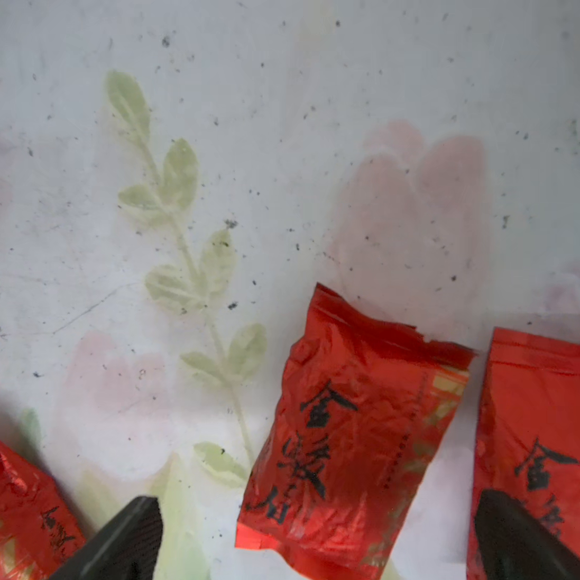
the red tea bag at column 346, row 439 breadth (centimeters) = 5.0
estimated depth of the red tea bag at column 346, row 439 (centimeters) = 11.0
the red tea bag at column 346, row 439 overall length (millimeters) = 87
